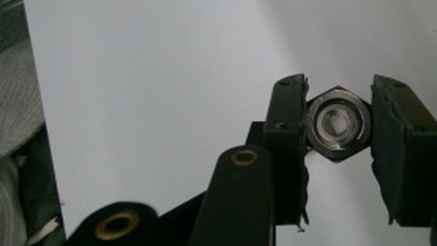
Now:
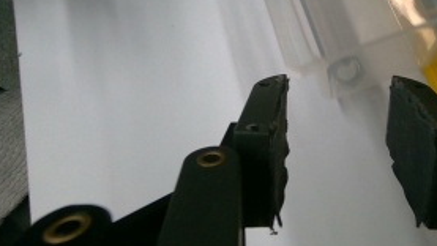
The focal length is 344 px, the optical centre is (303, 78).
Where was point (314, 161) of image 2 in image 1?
[318, 13]
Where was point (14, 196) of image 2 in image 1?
[32, 125]
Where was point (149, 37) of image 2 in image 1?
out of view
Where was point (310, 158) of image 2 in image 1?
[313, 11]
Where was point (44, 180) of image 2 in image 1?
[52, 73]
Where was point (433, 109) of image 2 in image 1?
on the gripper
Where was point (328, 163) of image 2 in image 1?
[333, 12]
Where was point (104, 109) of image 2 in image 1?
[104, 2]
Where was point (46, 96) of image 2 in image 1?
[47, 1]
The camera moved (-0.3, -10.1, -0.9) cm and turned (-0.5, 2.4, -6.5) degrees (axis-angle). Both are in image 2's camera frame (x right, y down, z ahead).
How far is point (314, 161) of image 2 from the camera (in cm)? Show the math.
Same point in image 1: (318, 13)
Lens distortion: small
Corrected for the turn = (318, 13) rotated by (0.5, -2.4, 6.5) degrees = (311, 11)
Disparity in y = 11 - 161 = -150 px
Pixels from centre = 11 - 78 = -67 px
Depth = (focal length * move down - pixels from centre * move ahead) / disparity = (344 * (-10.1) - (-67) * (-0.9)) / (-150) = (-3474.4 - 60.3) / (-150) = -3534.7 / (-150) = 23.6 cm
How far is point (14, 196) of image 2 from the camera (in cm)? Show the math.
Same point in image 1: (32, 125)
Lens distortion: small
Corrected for the turn = (32, 125) rotated by (0.5, -2.4, 6.5) degrees = (4, 91)
Disparity in y = 91 - 196 = -105 px
Pixels from centre = 91 - 78 = 13 px
Depth = (focal length * move down - pixels from centre * move ahead) / disparity = (344 * (-10.1) - 13 * (-0.9)) / (-105) = (-3474.4 - (-11.7)) / (-105) = -3462.7 / (-105) = 33.0 cm
